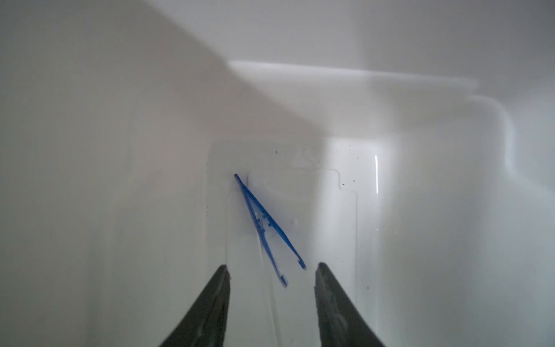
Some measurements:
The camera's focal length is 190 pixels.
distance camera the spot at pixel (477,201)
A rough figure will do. 13 centimetres.
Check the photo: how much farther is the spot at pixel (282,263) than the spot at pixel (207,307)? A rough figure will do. 13 centimetres.
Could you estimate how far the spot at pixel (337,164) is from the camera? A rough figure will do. 21 centimetres.
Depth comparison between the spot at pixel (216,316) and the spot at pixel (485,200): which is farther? The spot at pixel (485,200).
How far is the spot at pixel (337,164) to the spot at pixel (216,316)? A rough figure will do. 17 centimetres.
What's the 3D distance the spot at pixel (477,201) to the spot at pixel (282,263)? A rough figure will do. 16 centimetres.
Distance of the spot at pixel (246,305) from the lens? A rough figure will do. 20 centimetres.
